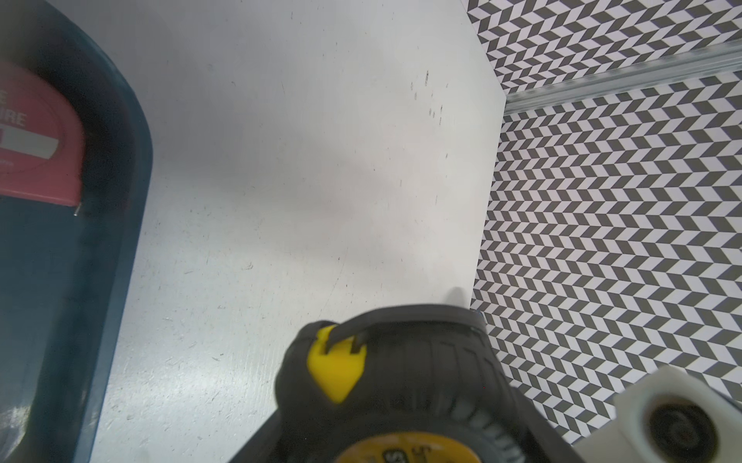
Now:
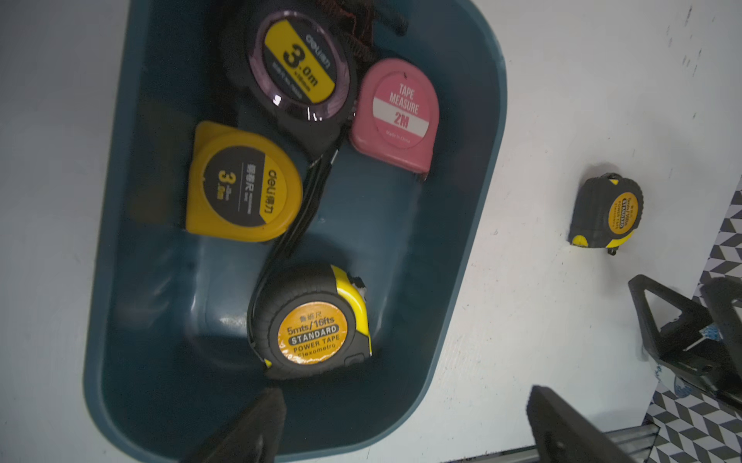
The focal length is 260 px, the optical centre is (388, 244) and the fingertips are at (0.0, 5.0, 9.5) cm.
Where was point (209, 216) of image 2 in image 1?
out of view
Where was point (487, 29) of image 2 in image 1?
[77, 34]
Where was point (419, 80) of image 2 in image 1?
[22, 82]
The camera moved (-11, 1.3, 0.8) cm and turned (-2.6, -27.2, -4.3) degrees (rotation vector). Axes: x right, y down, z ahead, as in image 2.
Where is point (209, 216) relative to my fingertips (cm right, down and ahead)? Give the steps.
Same point in image 1: out of view, so can't triangulate
Depth by eye ≈ 13.9 cm
Right of the camera ≈ -9.7 cm
Down from the camera ≈ -1.4 cm
From the fingertips = (right, down, depth) - fingertips = (-9.7, -1.4, 13.9) - (0.0, 5.0, 9.5) = (-9.7, -6.4, 4.4) cm
Would closing now pinch that exact spot? no
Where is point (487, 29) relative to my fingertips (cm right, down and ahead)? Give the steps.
Same point in image 1: (77, 34)
Lens distortion: small
Corrected for the turn = (77, 34) rotated by (2.6, 27.2, 4.3) degrees = (284, 69)
Disparity in x = 284 - 487 = -203 px
Pixels from centre = 284 - 388 = -104 px
Depth = (focal length · move right - pixels from centre · move ahead) / disparity = (260 · (-11) - (-104) · 0.8) / (-203) = (-2860 - (-83.2)) / (-203) = -2776.8 / (-203) = 13.7 cm
Right of the camera ≈ 5.2 cm
Down from the camera ≈ -10.7 cm
From the fingertips = (right, down, depth) - fingertips = (5.2, -10.7, 13.7) - (0.0, 5.0, 9.5) = (5.2, -15.7, 4.2) cm
Would closing now pinch that exact spot? no
